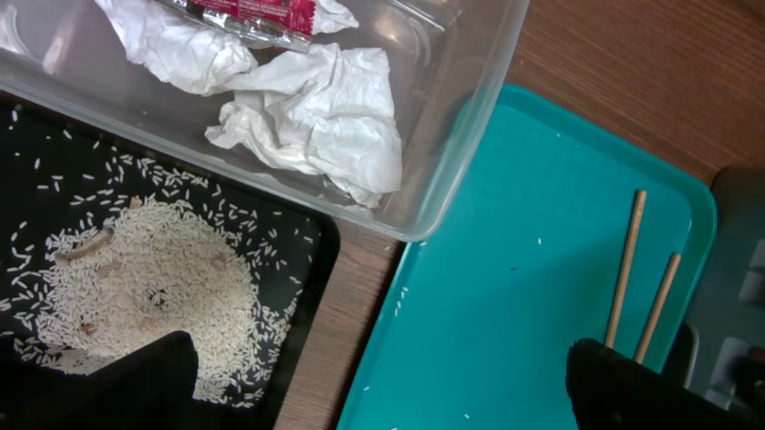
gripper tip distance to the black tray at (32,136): 30.4 cm
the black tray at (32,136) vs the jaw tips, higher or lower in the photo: higher
